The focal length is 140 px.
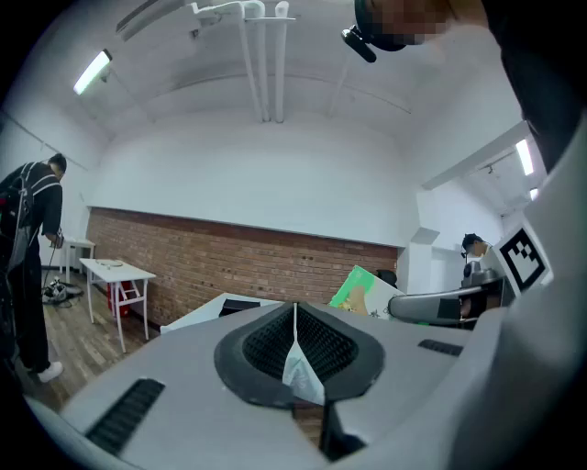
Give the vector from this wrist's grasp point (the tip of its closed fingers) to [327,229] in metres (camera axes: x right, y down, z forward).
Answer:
(0.296, -0.097, 1.140)

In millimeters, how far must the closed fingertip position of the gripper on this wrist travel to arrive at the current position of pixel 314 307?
12

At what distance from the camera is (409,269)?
1209mm

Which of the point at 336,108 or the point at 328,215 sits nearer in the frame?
the point at 328,215

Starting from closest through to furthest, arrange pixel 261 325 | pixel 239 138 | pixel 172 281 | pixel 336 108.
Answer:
pixel 261 325, pixel 172 281, pixel 239 138, pixel 336 108

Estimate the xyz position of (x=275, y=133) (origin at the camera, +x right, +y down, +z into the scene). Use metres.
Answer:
(-0.220, -1.157, 1.369)

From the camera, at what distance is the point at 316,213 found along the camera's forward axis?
1.262 meters

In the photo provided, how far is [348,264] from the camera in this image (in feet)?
4.432

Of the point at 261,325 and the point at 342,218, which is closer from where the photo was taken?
the point at 261,325

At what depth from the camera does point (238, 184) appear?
123.9cm

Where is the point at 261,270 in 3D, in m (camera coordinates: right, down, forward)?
(-0.313, 0.339, 1.273)

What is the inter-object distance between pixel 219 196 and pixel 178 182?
584 millimetres

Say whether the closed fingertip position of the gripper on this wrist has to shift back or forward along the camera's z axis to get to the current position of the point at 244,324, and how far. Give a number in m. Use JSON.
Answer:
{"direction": "back", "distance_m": 0.037}

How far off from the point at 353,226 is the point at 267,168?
102.3cm

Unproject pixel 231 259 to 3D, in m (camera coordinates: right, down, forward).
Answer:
(-0.613, 0.239, 1.262)

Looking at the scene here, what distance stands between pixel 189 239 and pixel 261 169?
104.6 cm

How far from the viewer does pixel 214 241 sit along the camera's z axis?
1.272m

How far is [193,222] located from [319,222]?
1299 millimetres

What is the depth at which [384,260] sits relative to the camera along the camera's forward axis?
139.7cm

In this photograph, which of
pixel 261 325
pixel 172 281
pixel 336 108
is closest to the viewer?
pixel 261 325

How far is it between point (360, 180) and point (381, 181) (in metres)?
0.284

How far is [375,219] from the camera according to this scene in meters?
1.313

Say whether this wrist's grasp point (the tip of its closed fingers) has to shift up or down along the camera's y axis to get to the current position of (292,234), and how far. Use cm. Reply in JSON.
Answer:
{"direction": "up", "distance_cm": 5.5}

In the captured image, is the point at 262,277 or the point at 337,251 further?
the point at 337,251

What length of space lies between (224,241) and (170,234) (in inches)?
27.18

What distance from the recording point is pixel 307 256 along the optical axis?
133.1 centimetres

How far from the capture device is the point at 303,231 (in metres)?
1.228
